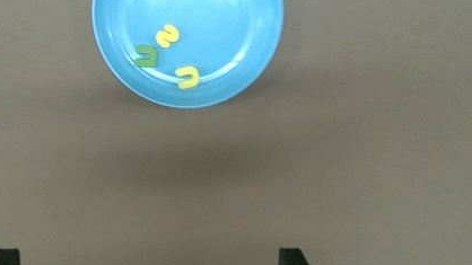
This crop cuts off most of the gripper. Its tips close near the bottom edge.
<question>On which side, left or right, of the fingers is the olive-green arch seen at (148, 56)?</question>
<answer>Left.</answer>
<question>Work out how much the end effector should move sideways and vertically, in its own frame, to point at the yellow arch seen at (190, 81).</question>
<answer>Right by 0.9 inches, up by 1.8 inches.</answer>
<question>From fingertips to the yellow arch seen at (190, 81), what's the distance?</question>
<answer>Approx. 12.8 inches.</answer>
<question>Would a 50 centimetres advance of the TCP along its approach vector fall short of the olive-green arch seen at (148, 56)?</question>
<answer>No.</answer>
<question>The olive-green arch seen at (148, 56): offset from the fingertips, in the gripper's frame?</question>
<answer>Left by 0.9 inches, up by 2.9 inches, forward by 12.7 inches.</answer>
